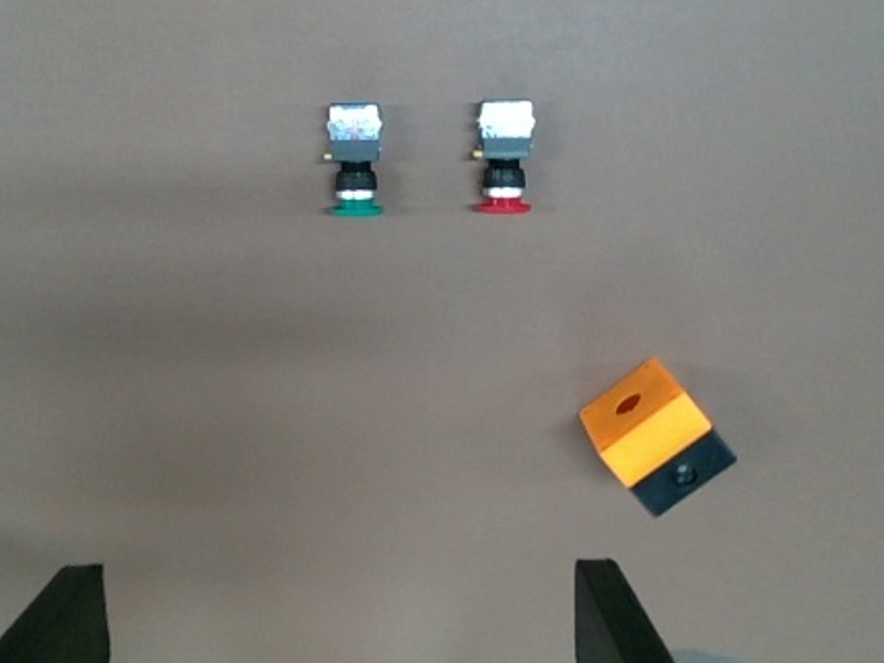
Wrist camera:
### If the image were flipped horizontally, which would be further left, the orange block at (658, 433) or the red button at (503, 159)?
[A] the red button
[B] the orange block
B

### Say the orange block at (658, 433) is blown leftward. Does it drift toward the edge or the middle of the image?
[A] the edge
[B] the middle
B

